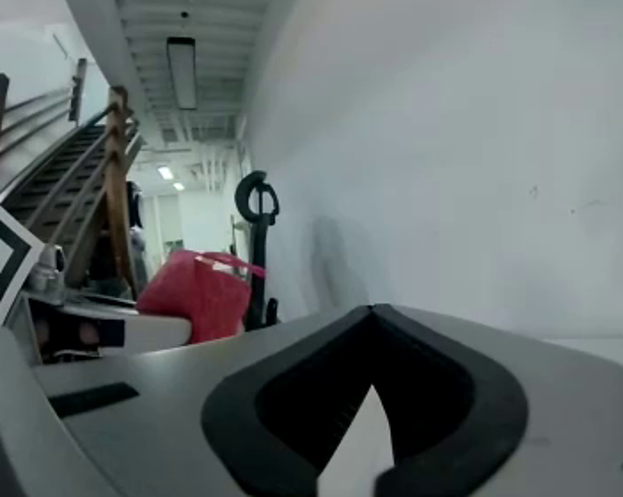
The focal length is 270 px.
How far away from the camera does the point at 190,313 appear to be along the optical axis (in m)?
0.229

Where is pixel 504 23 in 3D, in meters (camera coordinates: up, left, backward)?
(0.340, -0.290, -0.246)

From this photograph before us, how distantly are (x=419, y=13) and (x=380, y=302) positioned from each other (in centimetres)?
78.8

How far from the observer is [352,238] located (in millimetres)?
902

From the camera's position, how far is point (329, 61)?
0.801 metres

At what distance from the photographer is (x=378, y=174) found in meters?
0.676

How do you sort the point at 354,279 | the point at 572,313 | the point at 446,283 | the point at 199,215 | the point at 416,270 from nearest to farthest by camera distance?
the point at 572,313 < the point at 446,283 < the point at 416,270 < the point at 354,279 < the point at 199,215

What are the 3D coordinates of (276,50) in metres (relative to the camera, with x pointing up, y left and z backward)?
(1.182, 0.283, -1.390)

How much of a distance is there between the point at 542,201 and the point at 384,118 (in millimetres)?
436

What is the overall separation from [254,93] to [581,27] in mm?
2352

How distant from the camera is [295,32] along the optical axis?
1.064m

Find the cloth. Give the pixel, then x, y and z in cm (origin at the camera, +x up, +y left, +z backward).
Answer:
(199, 290), at (-3.6, 9.2, -23.0)

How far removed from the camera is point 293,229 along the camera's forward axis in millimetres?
1550

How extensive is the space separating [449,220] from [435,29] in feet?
1.315

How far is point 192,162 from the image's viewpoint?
13.051ft

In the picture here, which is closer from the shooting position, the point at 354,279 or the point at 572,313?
the point at 572,313

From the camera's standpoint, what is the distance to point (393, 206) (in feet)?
2.142

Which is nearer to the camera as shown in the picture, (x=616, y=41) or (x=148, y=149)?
(x=616, y=41)
